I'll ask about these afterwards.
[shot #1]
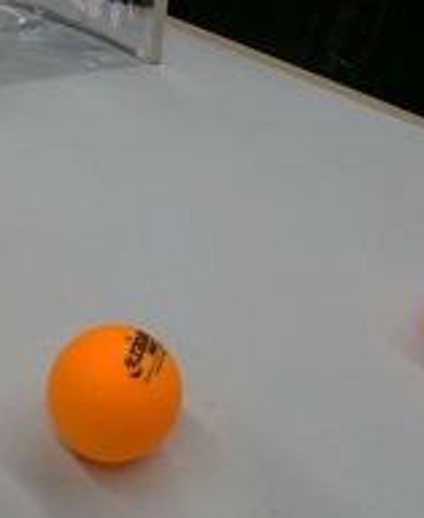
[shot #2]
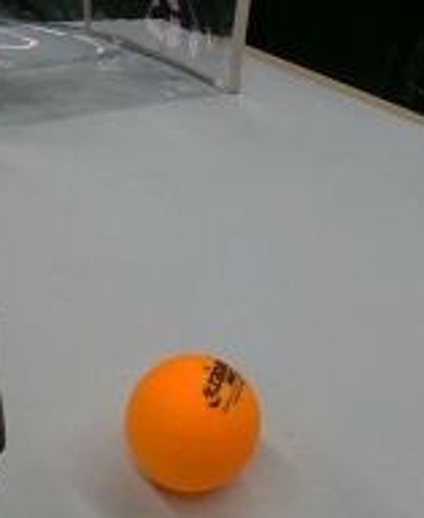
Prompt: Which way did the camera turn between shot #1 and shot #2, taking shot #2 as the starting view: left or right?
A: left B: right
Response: B

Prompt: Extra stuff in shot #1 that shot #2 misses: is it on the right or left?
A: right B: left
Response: A

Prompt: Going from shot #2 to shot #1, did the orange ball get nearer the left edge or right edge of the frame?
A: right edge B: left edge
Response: B

